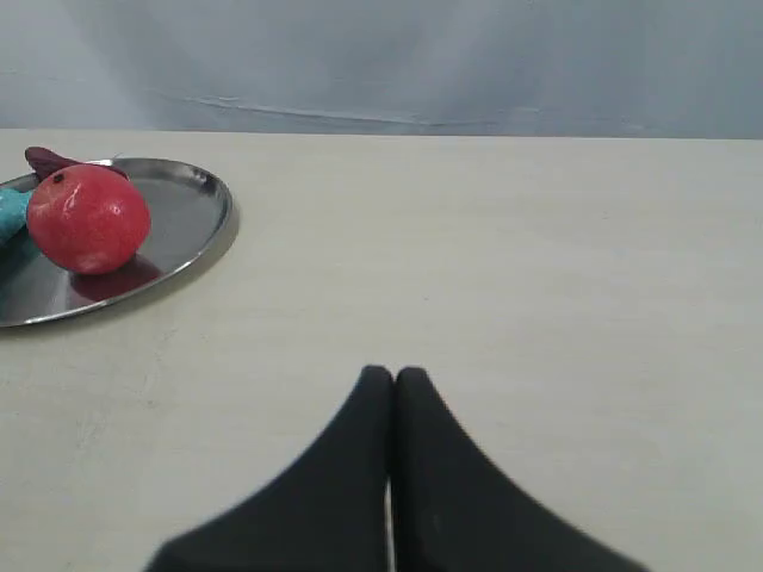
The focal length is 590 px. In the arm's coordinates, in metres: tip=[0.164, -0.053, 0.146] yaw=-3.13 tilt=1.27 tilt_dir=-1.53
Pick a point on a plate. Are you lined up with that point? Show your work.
Plate: pixel (192, 244)
Going straight down, the gripper lands: below the picture
Offset right in the picture ≈ -0.167 m
Offset up in the picture ≈ 0.323 m
Picture right, in the arm's axes = (cos(yaw), sin(yaw)) = (cos(-3.13), sin(-3.13)) = (-1.000, -0.012)
Picture up, in the arm's axes = (-sin(yaw), cos(yaw)) = (0.012, -1.000)
Move = offset right * picture right + offset up * picture up = -0.167 * (-1.000, -0.012) + 0.323 * (0.012, -1.000) = (0.171, -0.321) m
Target = tip + move = (0.164, -0.053) + (0.171, -0.321) = (0.335, -0.374) m
Distance to move = sqrt(0.171^2 + (-0.321)^2) = 0.364 m
Lined up (within 0.02 m)? 0.364 >= 0.02, so no
